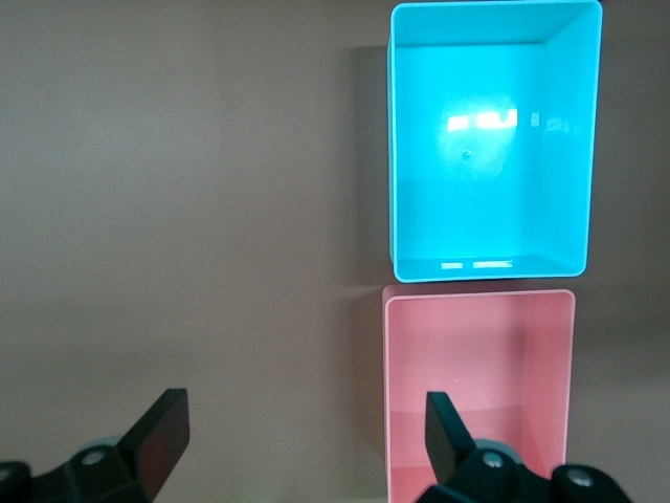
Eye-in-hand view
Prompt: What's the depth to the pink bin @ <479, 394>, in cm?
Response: Depth: 62.5 centimeters.

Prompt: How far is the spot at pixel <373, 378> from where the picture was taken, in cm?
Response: Approximately 61.9 centimeters.

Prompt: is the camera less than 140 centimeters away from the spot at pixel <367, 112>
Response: Yes.

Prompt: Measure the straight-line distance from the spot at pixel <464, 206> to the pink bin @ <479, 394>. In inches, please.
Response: About 11.4 inches apart.

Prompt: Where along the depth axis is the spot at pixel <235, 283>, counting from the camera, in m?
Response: I'd say 0.594 meters.

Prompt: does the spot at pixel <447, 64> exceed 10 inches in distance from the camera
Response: Yes.

